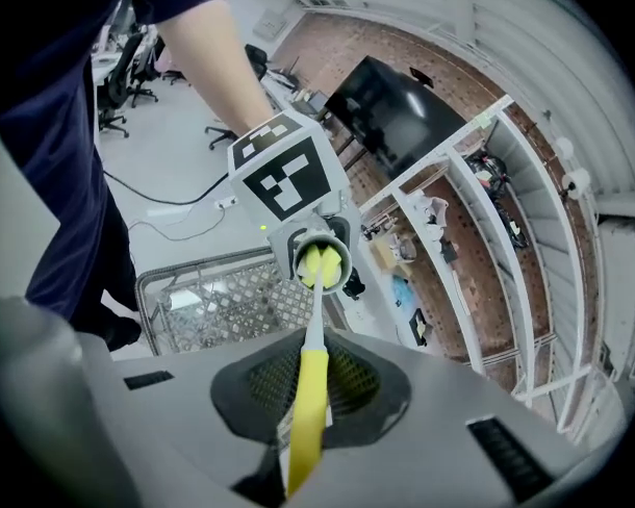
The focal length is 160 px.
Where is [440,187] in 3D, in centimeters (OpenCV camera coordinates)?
(111.5, -59.0, 114.7)

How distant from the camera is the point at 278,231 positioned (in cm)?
16.9

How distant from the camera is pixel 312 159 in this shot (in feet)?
0.301

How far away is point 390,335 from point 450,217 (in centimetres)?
135.0

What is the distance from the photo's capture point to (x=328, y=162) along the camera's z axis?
0.098 meters

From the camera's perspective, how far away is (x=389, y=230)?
106.4 cm

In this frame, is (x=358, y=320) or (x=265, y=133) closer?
(x=265, y=133)

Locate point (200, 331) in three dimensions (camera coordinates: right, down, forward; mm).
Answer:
(-308, 207, 337)

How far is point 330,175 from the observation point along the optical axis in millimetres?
107

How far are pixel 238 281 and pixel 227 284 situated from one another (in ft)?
0.124

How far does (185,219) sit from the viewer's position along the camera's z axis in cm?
95.7

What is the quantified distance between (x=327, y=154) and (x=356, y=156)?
5.064 ft

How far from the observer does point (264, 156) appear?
0.079 metres

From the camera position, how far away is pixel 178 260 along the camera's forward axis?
2.755 ft

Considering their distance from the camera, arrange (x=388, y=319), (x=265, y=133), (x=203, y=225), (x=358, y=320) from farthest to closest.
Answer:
(x=388, y=319), (x=358, y=320), (x=203, y=225), (x=265, y=133)

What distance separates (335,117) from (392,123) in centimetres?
59.7

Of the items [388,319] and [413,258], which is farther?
[388,319]
